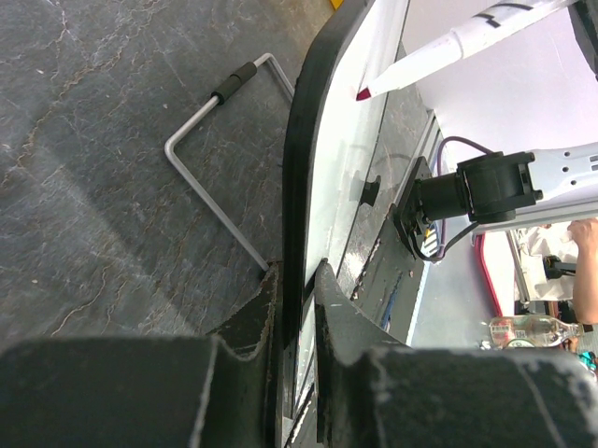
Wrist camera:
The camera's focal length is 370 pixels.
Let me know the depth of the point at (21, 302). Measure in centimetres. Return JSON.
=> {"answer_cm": 14.1}
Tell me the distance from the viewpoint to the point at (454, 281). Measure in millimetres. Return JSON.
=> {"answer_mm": 648}
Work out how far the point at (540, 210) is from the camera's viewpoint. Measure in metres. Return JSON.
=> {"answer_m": 0.776}
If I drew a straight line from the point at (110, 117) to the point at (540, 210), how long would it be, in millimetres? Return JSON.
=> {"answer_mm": 845}
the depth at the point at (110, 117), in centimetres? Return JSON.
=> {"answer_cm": 18.4}
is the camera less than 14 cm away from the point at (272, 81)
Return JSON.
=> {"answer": false}
